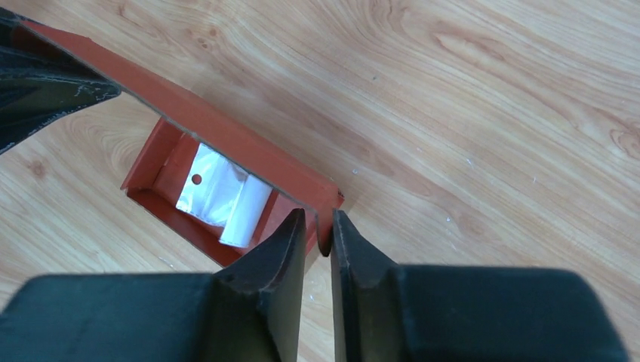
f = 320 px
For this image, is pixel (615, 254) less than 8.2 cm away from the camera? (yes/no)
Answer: no
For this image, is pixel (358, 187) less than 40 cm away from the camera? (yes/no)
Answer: yes
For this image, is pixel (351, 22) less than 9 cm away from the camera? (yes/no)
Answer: no
